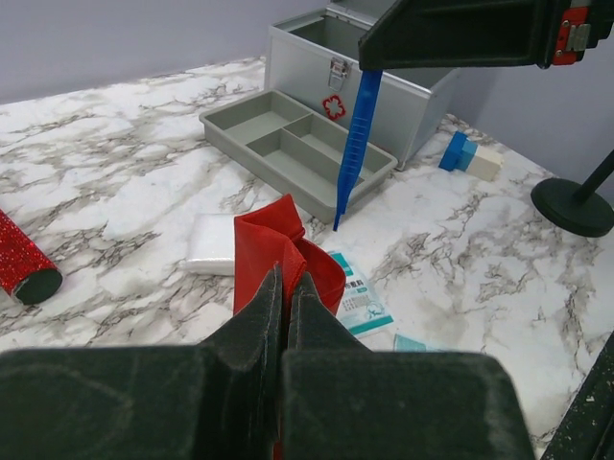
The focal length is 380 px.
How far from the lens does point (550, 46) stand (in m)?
0.15

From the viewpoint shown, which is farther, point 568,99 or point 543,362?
point 568,99

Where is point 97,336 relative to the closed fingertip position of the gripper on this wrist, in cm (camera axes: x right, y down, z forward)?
(-16.9, 6.6, 15.9)

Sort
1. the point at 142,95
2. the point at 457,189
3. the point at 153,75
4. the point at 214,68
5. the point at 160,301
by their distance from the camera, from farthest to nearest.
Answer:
the point at 214,68 > the point at 153,75 > the point at 142,95 > the point at 457,189 > the point at 160,301

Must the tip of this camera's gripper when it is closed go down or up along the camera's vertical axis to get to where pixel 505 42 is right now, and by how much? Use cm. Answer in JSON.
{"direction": "up", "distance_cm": 10.4}

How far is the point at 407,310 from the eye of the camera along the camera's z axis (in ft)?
1.23

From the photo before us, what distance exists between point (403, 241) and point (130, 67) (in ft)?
1.66

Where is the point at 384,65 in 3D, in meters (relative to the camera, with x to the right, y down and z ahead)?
(0.038, -0.085, 0.188)

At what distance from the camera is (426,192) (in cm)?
51.1

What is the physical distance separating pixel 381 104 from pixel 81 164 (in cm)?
38.1

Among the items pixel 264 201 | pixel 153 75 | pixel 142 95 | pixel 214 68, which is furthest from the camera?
pixel 214 68

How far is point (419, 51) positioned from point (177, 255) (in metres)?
0.29

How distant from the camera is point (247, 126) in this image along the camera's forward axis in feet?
1.80

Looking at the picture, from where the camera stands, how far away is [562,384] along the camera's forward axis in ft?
1.12

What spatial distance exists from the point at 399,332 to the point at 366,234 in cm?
12.6

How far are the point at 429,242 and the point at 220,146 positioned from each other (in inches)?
11.58

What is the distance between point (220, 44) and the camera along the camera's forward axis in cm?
67.6

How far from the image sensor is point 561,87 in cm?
58.5

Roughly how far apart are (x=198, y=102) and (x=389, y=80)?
0.973ft

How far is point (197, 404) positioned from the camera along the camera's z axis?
38mm

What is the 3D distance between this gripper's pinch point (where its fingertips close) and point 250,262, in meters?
0.05

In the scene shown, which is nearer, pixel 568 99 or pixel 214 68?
pixel 568 99

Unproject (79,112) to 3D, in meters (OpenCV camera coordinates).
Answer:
(-0.321, -0.170, 0.518)

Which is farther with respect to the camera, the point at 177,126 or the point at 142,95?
the point at 142,95

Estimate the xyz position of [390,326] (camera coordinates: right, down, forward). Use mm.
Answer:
(77, 87, 356)

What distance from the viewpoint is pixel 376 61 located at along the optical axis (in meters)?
0.19

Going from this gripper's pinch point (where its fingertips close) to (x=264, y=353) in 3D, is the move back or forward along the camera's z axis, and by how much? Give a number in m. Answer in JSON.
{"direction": "back", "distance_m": 0.075}
